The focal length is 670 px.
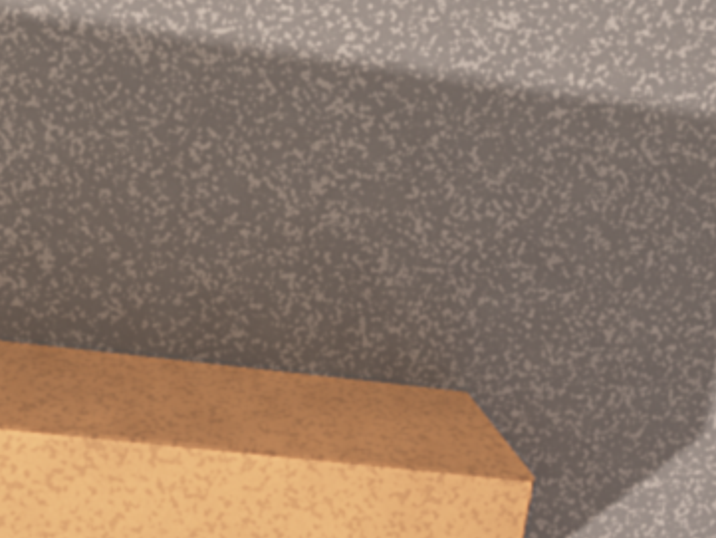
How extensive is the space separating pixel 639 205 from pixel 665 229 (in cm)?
1.2

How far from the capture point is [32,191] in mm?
205

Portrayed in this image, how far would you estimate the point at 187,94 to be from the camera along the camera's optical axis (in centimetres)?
20.5

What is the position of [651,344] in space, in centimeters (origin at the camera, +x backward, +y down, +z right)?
(-22.8, 2.5, 9.9)

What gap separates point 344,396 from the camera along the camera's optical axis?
0.660 feet

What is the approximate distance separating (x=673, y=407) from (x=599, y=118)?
3.99 inches

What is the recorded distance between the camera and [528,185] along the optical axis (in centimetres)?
21.8

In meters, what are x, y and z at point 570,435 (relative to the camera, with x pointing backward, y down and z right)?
(-0.230, 0.057, 0.073)

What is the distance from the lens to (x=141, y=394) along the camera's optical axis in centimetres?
17.8

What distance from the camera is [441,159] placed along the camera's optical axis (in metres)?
0.214

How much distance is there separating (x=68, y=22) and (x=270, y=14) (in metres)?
0.059

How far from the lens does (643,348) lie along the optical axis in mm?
228

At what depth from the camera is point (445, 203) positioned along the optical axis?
21.6 cm
